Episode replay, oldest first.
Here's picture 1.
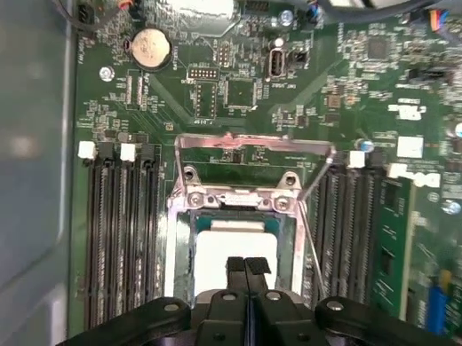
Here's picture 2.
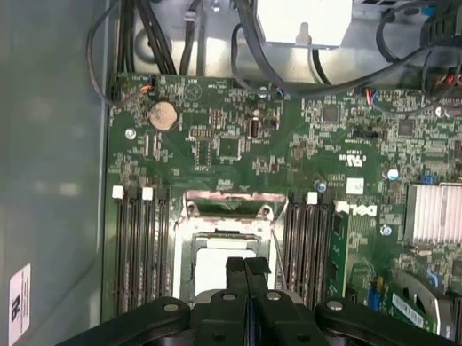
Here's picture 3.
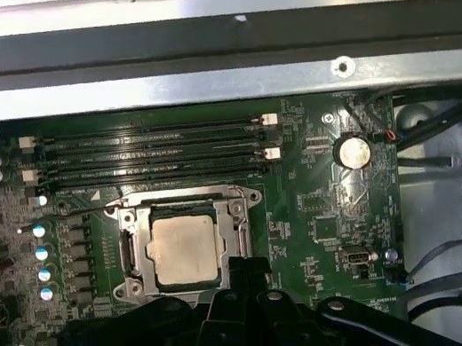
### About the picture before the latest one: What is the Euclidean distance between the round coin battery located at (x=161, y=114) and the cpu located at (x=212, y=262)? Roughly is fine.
11 cm

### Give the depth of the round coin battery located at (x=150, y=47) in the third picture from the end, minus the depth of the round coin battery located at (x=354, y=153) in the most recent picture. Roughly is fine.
-4 cm

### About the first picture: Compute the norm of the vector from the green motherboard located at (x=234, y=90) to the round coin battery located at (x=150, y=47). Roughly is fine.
5 cm

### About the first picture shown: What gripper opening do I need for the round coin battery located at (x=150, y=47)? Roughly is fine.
2 cm

